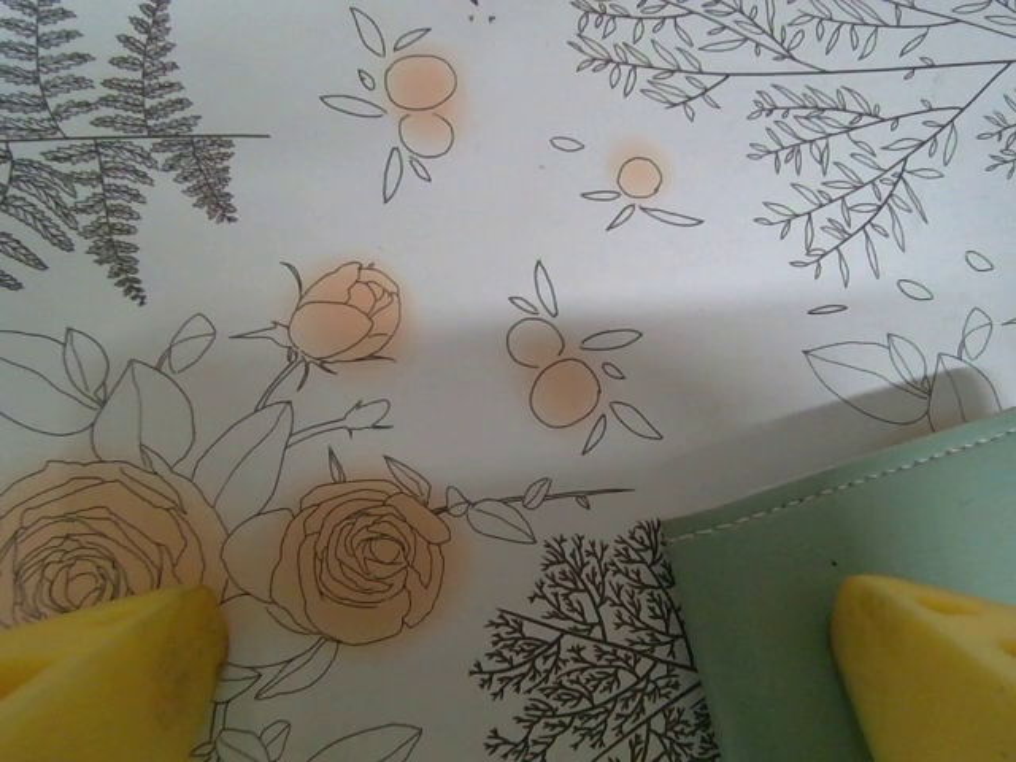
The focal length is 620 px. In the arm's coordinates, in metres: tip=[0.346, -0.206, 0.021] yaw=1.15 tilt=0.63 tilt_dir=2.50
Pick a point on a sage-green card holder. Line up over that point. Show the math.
Sage-green card holder: pixel (923, 511)
Where the gripper would land: (518, 599)
Gap right in the picture ≈ 0.064 m
Gap up in the picture ≈ 0.013 m
Picture right, in the arm's axes = (cos(yaw), sin(yaw)) = (cos(1.15), sin(1.15)) = (0.408, 0.913)
Picture up, in the arm's axes = (-sin(yaw), cos(yaw)) = (-0.913, 0.408)
Move = gap right × picture right + gap up × picture up = 0.064 × (0.408, 0.913) + 0.013 × (-0.913, 0.408) = (0.014, 0.064) m
Target = tip + move = (0.346, -0.206) + (0.014, 0.064) = (0.360, -0.142) m
Distance to move = √(0.014² + 0.064²) = 0.066 m
Lined up to begin with (within 0.02 m)? 0.066 ≥ 0.02, so no
